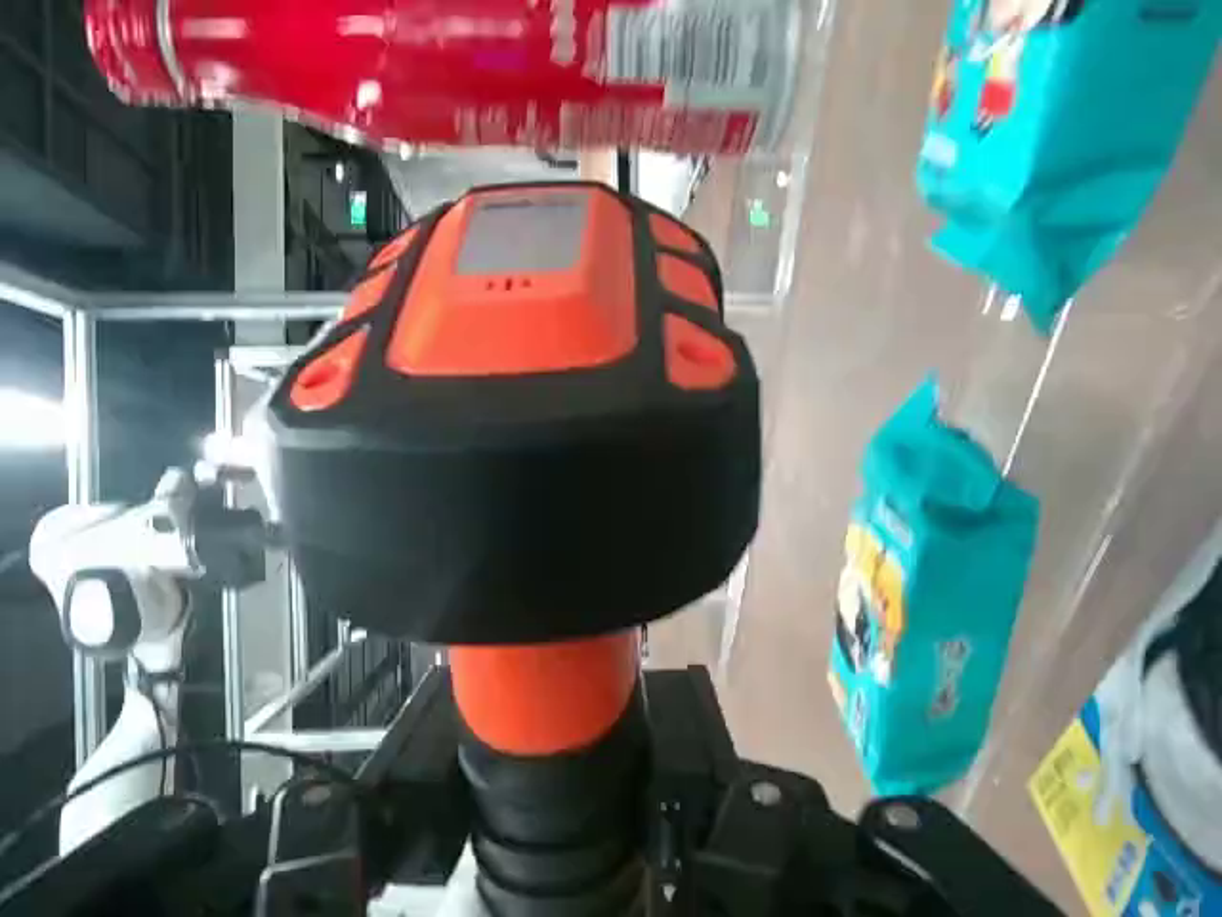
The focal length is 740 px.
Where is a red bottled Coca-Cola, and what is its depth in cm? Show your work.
Position in the image: (461, 65)
Opposite edges: (104, 78), (791, 78)
Apparent size = 791 − 104 = 687 px
True size ≈ 18.6 cm
Distance from the camera = focal length × true size ÷ apparent size = 740 × 18.6 ÷ 687 = 20.0 cm
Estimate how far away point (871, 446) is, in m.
0.219
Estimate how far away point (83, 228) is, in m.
3.731
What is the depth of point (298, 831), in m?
0.095
